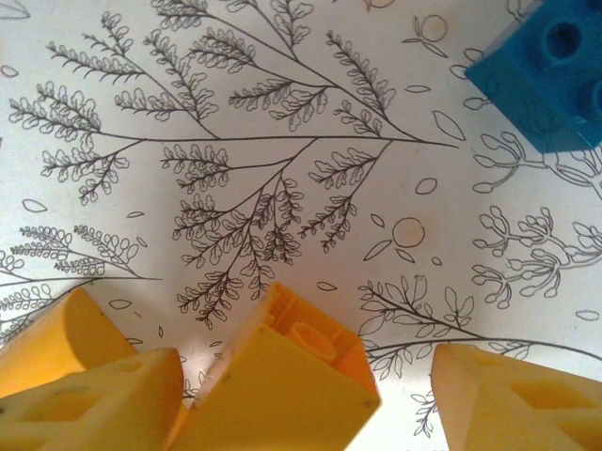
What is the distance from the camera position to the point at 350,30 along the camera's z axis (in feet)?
0.317

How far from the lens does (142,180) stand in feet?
0.337

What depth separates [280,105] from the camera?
0.327 ft

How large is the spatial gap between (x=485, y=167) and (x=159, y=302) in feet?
0.331

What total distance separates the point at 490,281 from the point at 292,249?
0.058 m

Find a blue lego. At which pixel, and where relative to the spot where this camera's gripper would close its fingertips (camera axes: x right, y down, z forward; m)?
(555, 70), offset (0.053, -0.069, -0.015)

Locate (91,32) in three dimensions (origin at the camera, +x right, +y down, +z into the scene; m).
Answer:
(-0.057, -0.052, 0.098)

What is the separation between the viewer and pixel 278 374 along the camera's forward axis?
7.6 centimetres

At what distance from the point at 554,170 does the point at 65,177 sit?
13.7 cm

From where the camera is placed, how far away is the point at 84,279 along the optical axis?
0.107 metres

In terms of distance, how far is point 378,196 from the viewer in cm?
10.3

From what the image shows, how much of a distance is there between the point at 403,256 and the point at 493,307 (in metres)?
0.031

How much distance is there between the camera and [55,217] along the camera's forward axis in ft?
0.343

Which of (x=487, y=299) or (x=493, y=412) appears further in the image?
(x=487, y=299)

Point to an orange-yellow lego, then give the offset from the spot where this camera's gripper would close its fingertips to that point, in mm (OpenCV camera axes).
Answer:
(283,395), offset (-5, 0, -17)

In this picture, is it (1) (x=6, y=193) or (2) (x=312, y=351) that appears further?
(1) (x=6, y=193)

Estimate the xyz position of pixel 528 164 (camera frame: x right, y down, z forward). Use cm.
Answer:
(6.2, -1.7, 10.1)

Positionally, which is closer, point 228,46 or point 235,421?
point 235,421

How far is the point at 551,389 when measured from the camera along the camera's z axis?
7.1 cm
